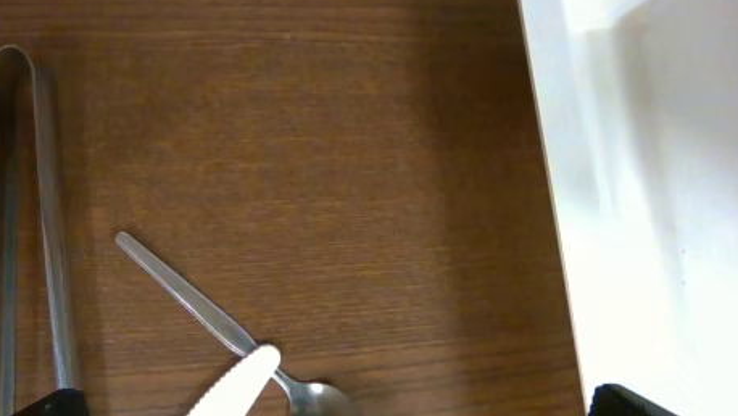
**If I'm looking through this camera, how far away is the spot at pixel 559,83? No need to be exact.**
20 centimeters

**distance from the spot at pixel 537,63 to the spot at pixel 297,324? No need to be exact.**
14 centimeters

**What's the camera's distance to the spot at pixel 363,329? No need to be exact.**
23 centimeters

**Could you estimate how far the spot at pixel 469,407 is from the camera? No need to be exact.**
23 centimeters

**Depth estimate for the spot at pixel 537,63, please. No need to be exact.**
20 centimeters

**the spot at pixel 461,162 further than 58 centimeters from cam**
no

